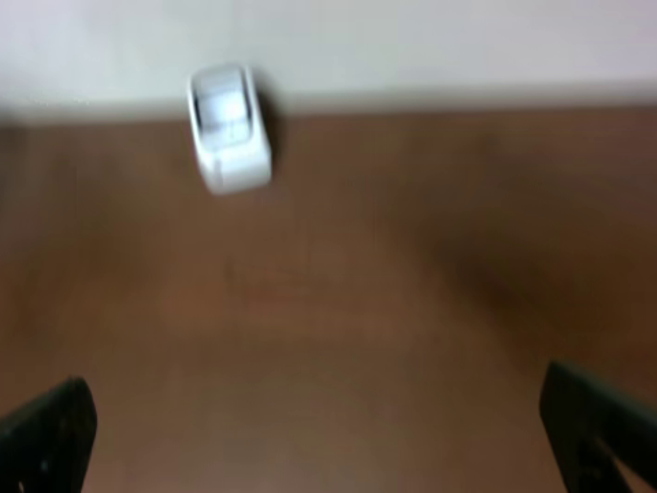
the spot at (266, 158) observed depth	0.554 m
sensor-to-spot at (312, 59) distance	0.573 m
the spot at (115, 152) distance to camera	0.658 m
